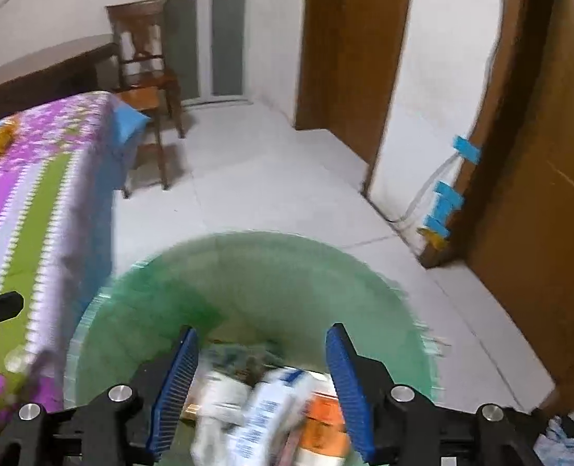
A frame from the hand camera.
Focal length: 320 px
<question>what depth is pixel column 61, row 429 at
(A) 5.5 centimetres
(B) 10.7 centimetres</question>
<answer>A</answer>
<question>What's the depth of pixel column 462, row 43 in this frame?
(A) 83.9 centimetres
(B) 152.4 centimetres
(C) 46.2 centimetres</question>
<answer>A</answer>
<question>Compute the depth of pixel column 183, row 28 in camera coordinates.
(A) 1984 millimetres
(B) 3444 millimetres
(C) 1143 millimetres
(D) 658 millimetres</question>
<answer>A</answer>
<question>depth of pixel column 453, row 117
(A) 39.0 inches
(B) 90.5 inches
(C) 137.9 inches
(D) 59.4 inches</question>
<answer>A</answer>
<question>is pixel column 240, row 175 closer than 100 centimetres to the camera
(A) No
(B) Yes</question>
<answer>A</answer>
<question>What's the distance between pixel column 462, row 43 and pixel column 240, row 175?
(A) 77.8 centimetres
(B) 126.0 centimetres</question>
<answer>B</answer>
